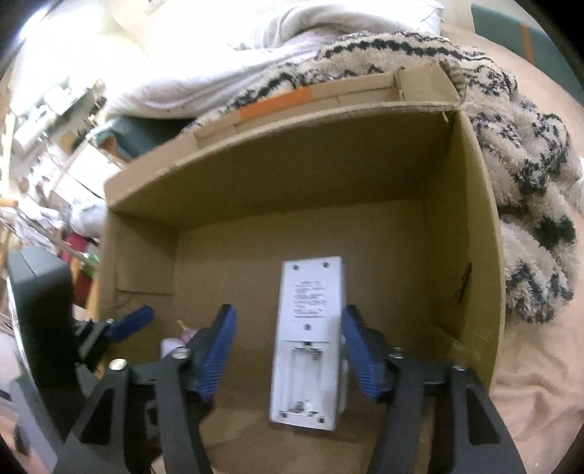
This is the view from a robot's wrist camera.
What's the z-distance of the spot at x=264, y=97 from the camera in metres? 0.258 metres.
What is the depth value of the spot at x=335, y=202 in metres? 0.173 metres.
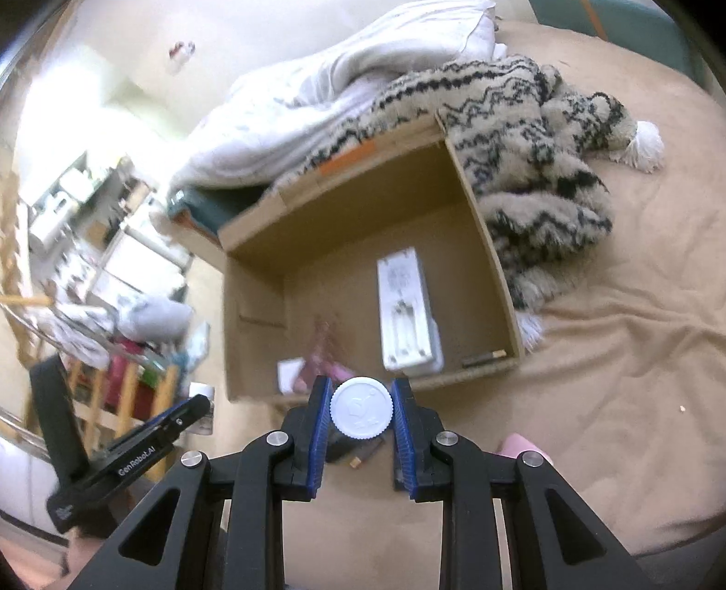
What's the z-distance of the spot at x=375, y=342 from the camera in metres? 0.303 metres.
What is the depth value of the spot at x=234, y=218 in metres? 0.654 metres.
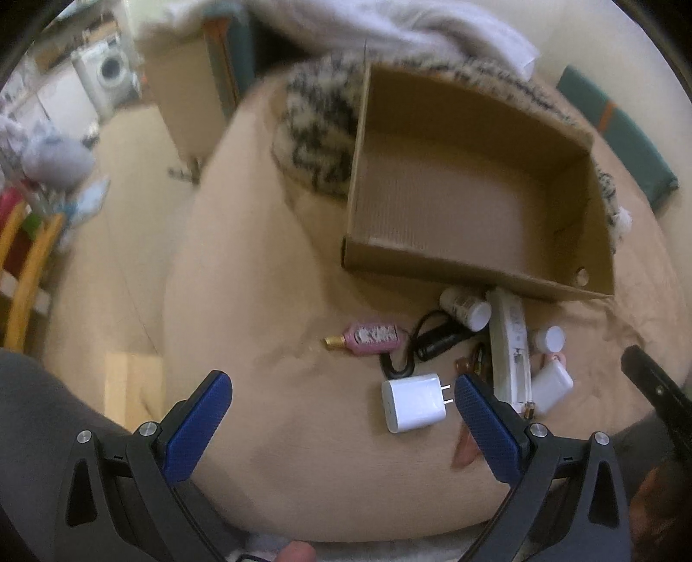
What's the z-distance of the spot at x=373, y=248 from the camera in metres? 0.175 metres.
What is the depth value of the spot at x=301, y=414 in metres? 0.204 metres.
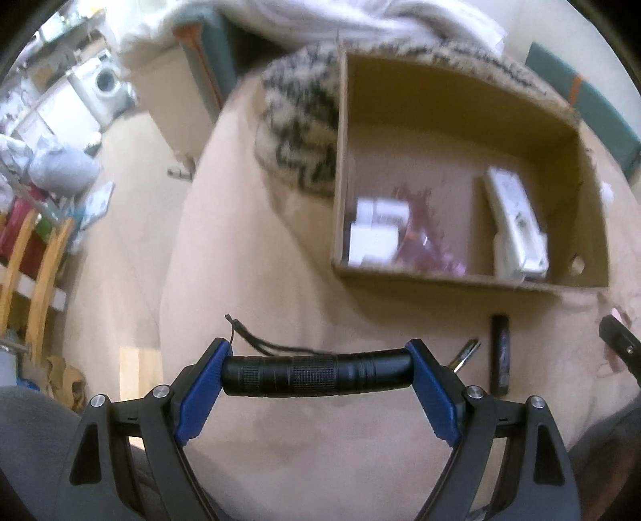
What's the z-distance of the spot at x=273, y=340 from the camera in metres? 0.199 metres.
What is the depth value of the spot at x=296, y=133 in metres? 0.226 metres.
